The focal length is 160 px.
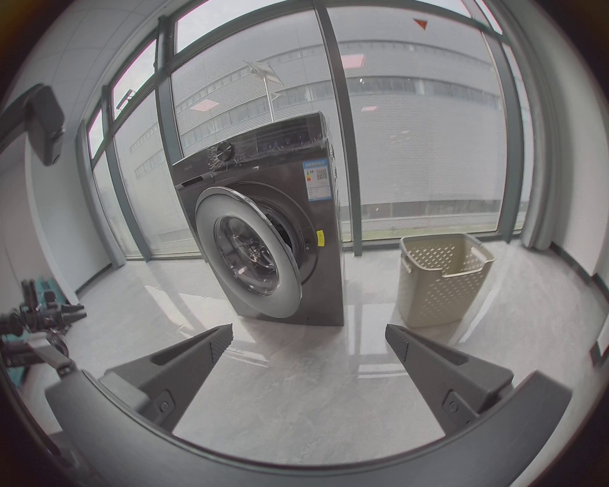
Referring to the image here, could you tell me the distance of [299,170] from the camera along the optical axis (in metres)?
0.421

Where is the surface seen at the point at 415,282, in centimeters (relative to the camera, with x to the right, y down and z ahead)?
(40.3, 14.9, 52.7)

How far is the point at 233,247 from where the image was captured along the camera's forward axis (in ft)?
2.091

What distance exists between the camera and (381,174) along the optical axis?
3.358 feet

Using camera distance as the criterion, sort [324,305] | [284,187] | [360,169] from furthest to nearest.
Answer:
[360,169] > [324,305] > [284,187]

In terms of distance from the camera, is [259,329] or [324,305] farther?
[259,329]

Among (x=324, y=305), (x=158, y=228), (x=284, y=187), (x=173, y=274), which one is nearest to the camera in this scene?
(x=284, y=187)

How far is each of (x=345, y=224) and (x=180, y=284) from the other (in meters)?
1.551

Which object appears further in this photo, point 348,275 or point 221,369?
point 348,275

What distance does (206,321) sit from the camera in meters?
0.846

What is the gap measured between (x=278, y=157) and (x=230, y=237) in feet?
1.218

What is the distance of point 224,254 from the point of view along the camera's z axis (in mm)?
624

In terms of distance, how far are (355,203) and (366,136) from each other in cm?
45.3

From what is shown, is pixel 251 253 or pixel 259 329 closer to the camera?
pixel 251 253

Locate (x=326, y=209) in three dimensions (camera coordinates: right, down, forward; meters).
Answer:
(0.059, -0.093, 0.458)

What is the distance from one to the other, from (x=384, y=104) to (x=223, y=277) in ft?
4.416

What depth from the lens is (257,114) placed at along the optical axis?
0.990 m

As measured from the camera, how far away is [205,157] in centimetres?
44.6

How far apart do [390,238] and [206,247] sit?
50.51 inches

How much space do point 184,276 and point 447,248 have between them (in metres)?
2.035

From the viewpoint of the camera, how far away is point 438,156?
87.3 cm

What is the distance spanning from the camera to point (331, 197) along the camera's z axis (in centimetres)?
43.9

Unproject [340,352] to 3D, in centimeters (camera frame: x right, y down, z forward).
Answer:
(14.8, 46.4, 60.2)
